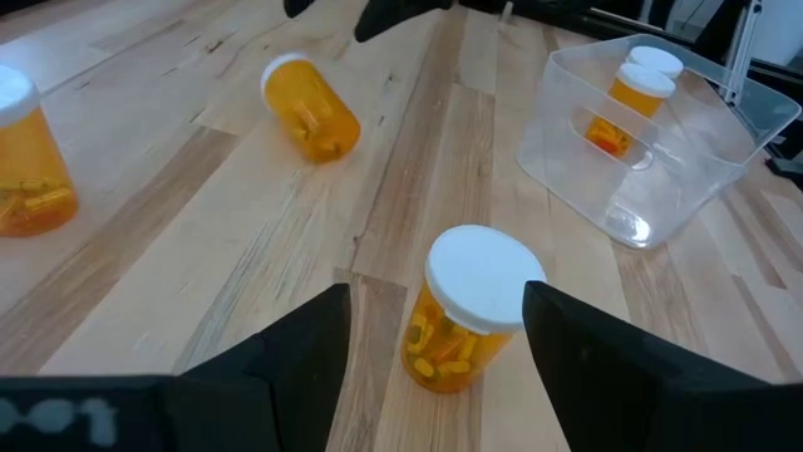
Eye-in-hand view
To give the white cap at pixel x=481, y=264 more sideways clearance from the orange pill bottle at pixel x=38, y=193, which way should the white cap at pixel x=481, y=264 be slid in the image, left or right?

Right

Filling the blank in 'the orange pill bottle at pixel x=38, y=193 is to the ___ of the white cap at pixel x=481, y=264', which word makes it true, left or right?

Left

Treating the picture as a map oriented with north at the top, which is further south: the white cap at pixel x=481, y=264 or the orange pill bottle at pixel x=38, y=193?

The white cap

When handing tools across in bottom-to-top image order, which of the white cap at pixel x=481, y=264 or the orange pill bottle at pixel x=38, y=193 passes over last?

The orange pill bottle

